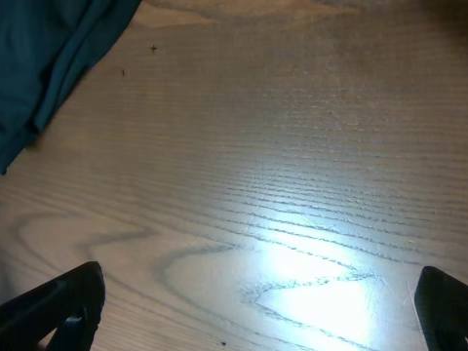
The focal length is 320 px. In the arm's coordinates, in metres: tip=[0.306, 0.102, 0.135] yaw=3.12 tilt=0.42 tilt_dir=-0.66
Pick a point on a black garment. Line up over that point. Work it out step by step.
Black garment: at (27, 43)
Going straight down, the gripper lands at: (329, 187)
Gap right in the image ~ -0.290 m
Gap up in the image ~ 0.121 m
Image right, in the arm's axes = (cos(yaw), sin(yaw)) = (cos(3.12), sin(3.12)) = (-1.000, 0.022)
Image up, in the arm's axes = (-sin(yaw), cos(yaw)) = (-0.022, -1.000)
Move = gap right * image right + gap up * image up = -0.290 * (-1.000, 0.022) + 0.121 * (-0.022, -1.000) = (0.287, -0.127) m
New position = tip + move = (0.306, 0.102) + (0.287, -0.127) = (0.593, -0.025) m
Length of the move = sqrt(0.287**2 + (-0.127)**2) = 0.314 m
Already lined up (within 0.02 m)? 0.314 >= 0.02, so no
